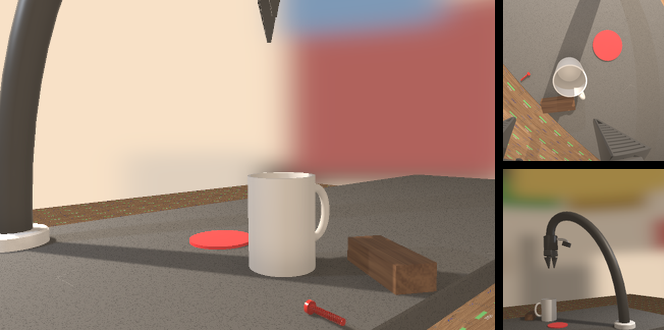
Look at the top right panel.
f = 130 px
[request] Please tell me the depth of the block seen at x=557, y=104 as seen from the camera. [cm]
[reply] 38.0
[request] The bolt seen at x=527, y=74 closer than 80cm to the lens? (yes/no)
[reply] yes
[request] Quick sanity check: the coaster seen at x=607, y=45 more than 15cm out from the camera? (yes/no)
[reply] yes
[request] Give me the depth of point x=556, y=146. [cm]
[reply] 126.0
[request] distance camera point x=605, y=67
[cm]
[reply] 38.9
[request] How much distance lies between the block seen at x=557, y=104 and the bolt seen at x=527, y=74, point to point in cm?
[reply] 12.9
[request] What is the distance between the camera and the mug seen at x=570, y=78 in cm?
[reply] 38.3
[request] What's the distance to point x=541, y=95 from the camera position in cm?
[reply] 39.3
